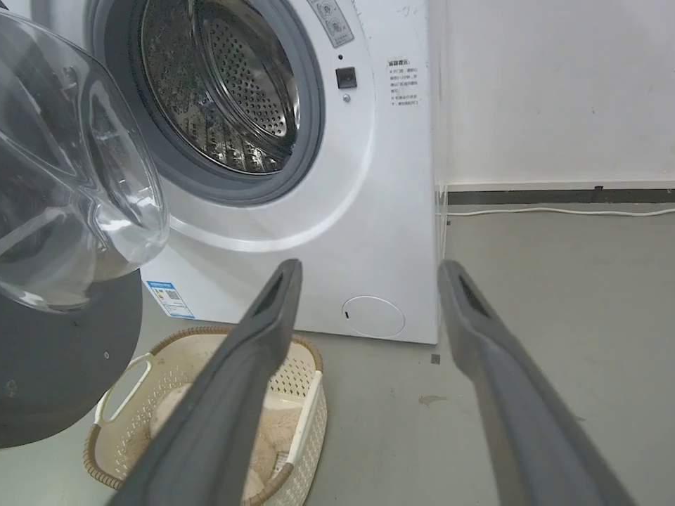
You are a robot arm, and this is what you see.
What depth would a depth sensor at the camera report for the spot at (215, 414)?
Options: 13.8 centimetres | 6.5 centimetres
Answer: 6.5 centimetres
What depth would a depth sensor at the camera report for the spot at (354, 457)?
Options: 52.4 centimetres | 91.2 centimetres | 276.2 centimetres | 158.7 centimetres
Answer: 52.4 centimetres
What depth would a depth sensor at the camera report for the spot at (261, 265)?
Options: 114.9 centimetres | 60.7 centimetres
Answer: 60.7 centimetres
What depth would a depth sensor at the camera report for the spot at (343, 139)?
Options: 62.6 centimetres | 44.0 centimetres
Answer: 44.0 centimetres
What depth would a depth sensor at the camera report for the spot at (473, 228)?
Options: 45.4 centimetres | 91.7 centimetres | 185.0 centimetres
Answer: 91.7 centimetres
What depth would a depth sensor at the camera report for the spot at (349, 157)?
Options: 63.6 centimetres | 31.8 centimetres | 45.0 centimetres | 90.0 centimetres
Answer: 45.0 centimetres
